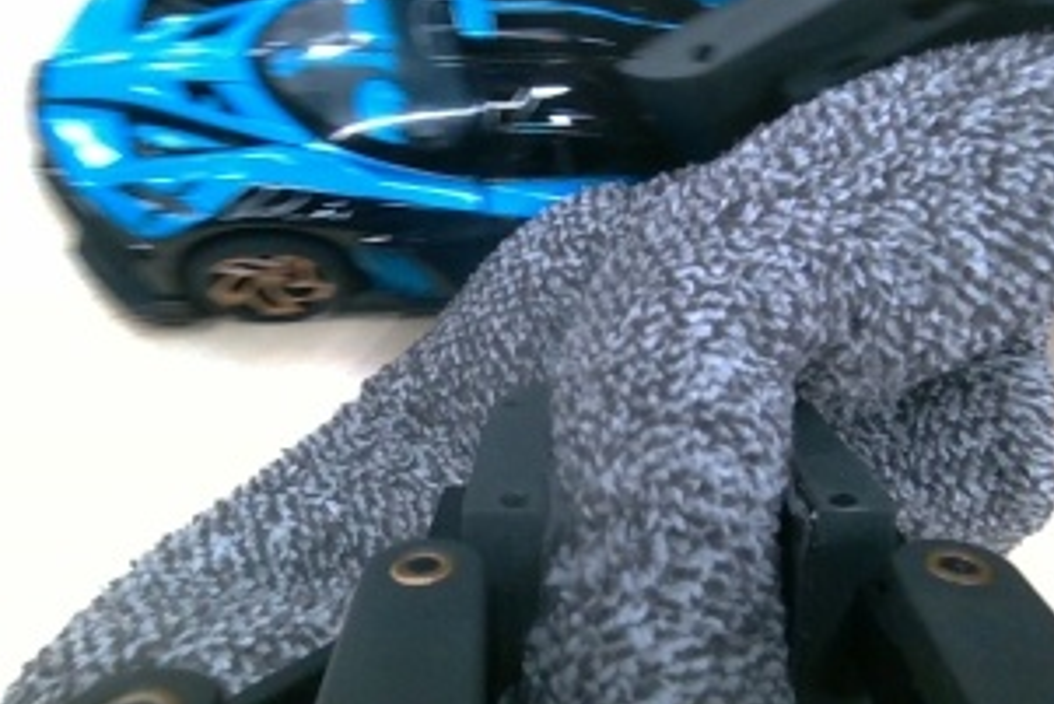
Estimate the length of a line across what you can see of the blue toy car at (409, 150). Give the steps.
True size ~ 9.0 cm
Edges: (43, 150), (667, 150)
Size in pixels = 667 - 43 = 624 px
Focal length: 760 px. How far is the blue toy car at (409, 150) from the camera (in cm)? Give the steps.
Distance = focal length * true size / size in pixels = 760 * 9.0 / 624 = 11.0 cm
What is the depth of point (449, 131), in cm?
11.2
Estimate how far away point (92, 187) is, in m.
0.10
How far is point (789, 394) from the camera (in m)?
0.07
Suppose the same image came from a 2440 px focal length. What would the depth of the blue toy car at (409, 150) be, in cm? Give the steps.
Distance = focal length * true size / size in pixels = 2440 * 9.0 / 624 = 35.2 cm
